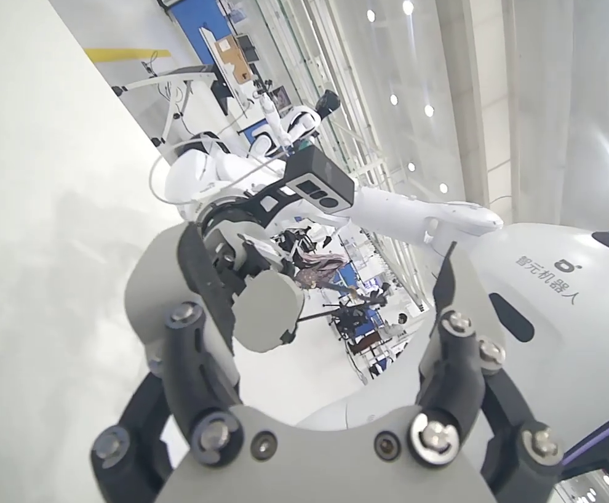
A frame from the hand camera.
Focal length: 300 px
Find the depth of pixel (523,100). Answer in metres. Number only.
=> 3.288
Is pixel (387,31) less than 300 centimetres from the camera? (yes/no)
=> no
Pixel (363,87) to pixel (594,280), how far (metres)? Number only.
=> 6.333
